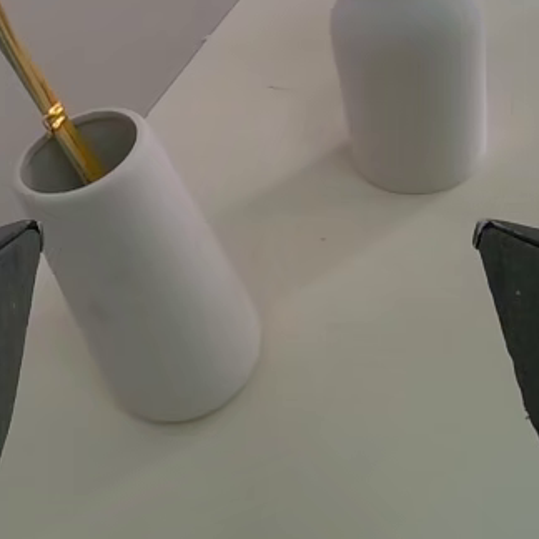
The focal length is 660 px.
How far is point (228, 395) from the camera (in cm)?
30.1
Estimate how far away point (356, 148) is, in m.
0.375
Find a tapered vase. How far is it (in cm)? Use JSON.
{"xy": [137, 268], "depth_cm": 24.8}
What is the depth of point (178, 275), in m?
0.261
